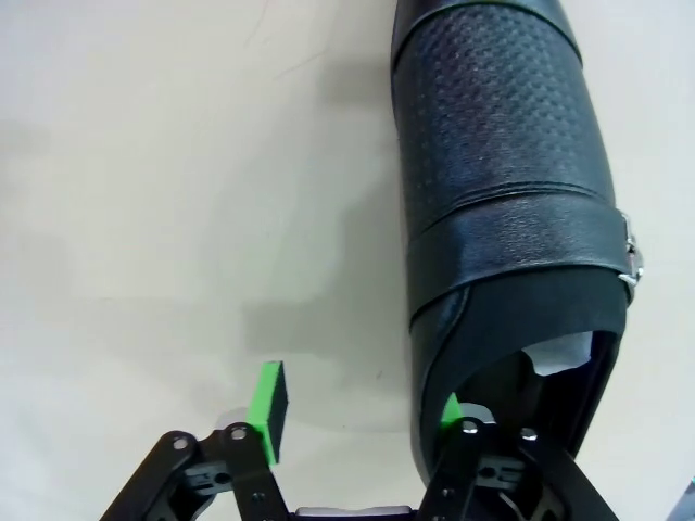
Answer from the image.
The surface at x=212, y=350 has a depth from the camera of 196mm.
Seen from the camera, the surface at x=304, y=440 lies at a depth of 215mm.
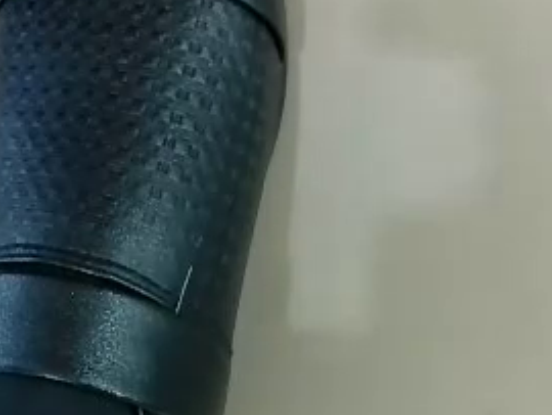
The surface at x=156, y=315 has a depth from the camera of 158mm.
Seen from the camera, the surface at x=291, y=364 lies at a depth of 229mm.
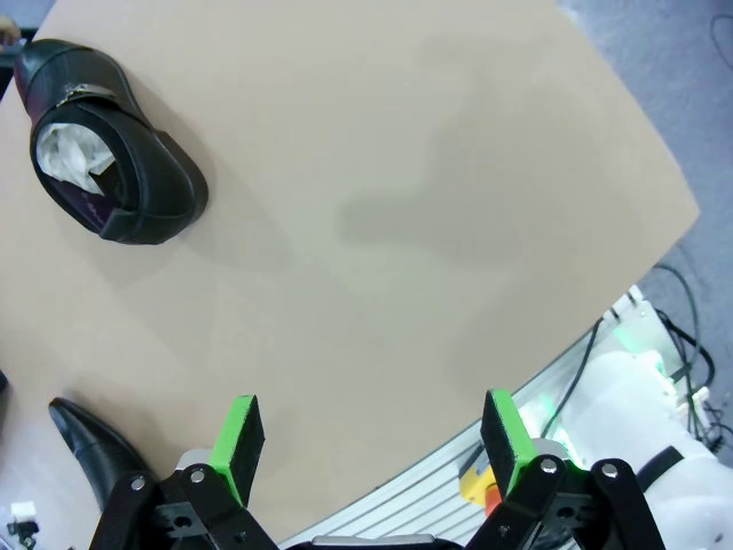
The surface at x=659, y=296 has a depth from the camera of 1017mm.
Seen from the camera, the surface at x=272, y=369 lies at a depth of 363mm.
